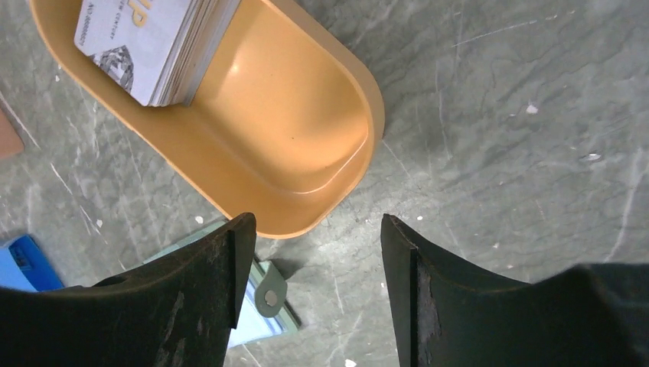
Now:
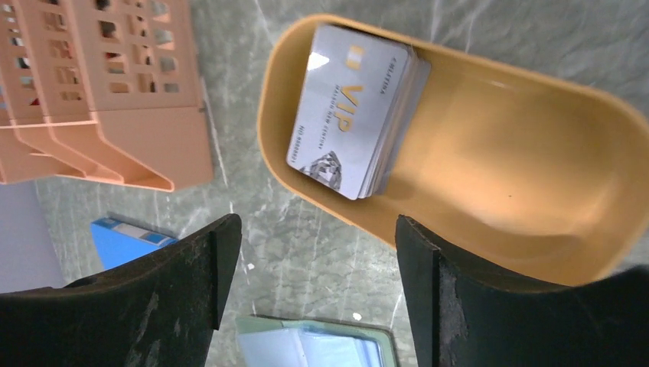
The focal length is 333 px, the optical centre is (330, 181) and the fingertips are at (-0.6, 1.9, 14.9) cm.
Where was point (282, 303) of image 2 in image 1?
[141, 246]
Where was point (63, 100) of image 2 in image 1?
out of view
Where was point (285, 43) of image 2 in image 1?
out of view
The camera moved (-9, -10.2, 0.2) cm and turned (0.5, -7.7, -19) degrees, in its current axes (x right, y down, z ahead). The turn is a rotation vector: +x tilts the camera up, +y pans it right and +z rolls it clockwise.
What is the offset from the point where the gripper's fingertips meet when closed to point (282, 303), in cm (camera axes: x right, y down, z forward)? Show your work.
Match in image 1: (141, 246)
Lens distortion: small
With the camera's turn undone = (141, 246) rotated by (-0.5, 7.7, 19) degrees = (185, 191)
Shift in y = 191 - 303 = -112 px
Pixels from centre = 191 - 181 = 10 px
Depth = (focal length × move down - pixels from centre × move ahead) / shift = (333 × (-10.2) - 10 × 0.2) / (-112) = (-3396.6 - 2) / (-112) = -3398.6 / (-112) = 30.3 cm
Right of the camera = (x - centre x) × depth / focal length = (282 - 330) × 30.3 / 333 = -4.4 cm
Down from the camera = (y - centre y) × depth / focal length = (303 - 181) × 30.3 / 333 = 11.1 cm
Offset = (right, down, depth) - fingertips = (-4.4, 11.1, 30.3) - (-0.6, 1.9, 14.9) = (-3.8, 9.2, 15.4) cm
Would the fingertips close on that exact spot? no
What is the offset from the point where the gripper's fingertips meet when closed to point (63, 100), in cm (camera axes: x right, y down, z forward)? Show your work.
Match in image 1: out of view, so can't triangulate
Depth ≈ 27.4 cm
Right of the camera ≈ -22.3 cm
Down from the camera ≈ -6.8 cm
Offset = (right, down, depth) - fingertips = (-22.3, -6.8, 27.4) - (-0.6, 1.9, 14.9) = (-21.7, -8.7, 12.5) cm
Would the fingertips close on that exact spot? no
